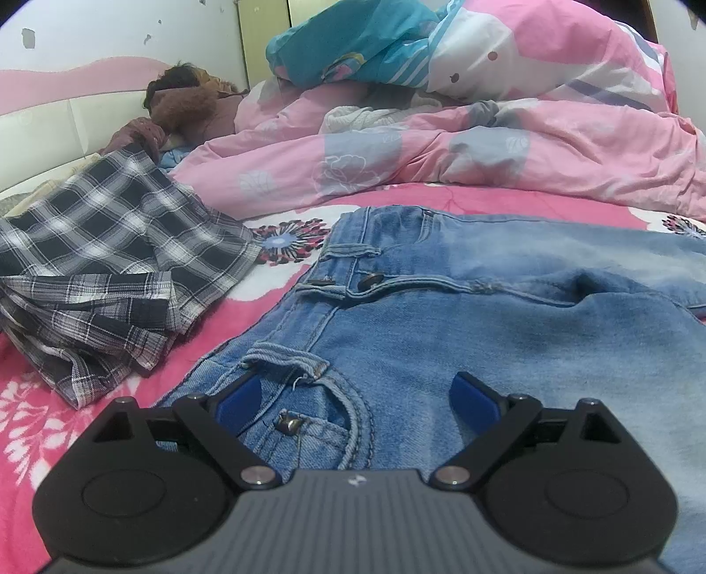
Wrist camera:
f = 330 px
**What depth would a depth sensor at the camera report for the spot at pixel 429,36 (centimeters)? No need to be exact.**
50 cm.

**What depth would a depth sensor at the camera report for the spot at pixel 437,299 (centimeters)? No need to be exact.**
18 cm.

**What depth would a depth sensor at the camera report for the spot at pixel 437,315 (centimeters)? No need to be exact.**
17 cm.

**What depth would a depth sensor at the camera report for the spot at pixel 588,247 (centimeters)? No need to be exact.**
25 cm.

